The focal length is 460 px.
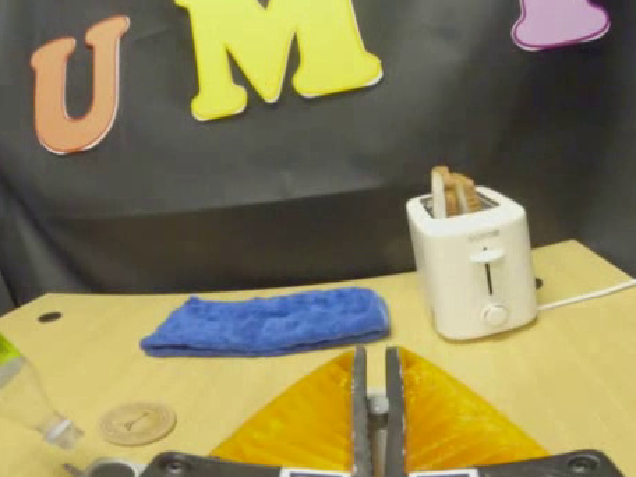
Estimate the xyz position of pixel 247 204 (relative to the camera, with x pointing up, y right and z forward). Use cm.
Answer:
(6.2, -11.5, 74.3)

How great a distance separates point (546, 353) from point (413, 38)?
1.644ft

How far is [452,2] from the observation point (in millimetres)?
545

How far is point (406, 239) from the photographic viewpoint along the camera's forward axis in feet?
2.307

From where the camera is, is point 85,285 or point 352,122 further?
point 85,285

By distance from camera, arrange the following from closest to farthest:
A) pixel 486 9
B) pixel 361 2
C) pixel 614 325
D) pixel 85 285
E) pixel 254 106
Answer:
1. pixel 614 325
2. pixel 486 9
3. pixel 361 2
4. pixel 254 106
5. pixel 85 285

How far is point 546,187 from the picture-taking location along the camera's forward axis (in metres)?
0.619

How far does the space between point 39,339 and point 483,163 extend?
32.07 inches

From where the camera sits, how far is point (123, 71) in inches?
30.60

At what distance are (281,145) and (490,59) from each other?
34.8 centimetres

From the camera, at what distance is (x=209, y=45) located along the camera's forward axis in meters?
0.708

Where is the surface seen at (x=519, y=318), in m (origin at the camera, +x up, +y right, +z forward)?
(-0.103, 0.214, 0.459)

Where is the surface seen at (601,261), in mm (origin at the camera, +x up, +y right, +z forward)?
(-48, 396, 562)

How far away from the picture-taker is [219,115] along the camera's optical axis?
2.407ft

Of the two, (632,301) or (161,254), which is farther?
(161,254)

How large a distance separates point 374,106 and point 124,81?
1.613 ft

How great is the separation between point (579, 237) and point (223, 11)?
0.724 metres

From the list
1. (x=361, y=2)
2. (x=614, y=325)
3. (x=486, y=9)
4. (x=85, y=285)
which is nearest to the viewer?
(x=614, y=325)

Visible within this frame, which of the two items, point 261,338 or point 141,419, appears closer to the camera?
point 141,419

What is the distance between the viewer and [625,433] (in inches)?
10.17

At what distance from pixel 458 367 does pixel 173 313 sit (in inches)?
17.97

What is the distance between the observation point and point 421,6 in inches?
22.39

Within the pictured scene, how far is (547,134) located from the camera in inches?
22.70
